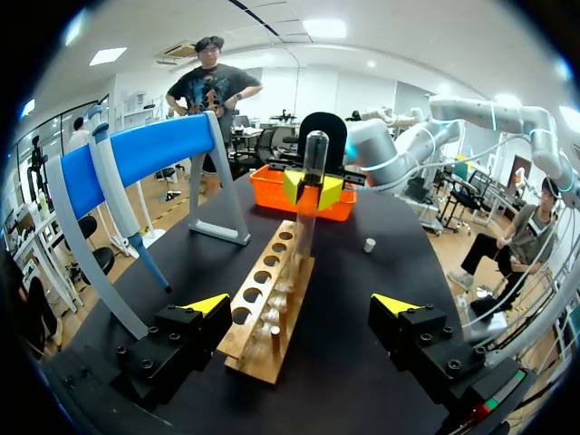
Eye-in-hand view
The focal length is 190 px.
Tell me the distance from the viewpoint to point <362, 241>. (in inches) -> around 18 inches
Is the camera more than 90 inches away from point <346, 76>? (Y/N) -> Y
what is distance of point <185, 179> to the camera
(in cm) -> around 278 centimeters
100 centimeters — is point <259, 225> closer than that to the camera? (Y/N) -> Y
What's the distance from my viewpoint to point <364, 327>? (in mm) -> around 260 millimeters
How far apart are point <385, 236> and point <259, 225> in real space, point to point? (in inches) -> around 13 inches
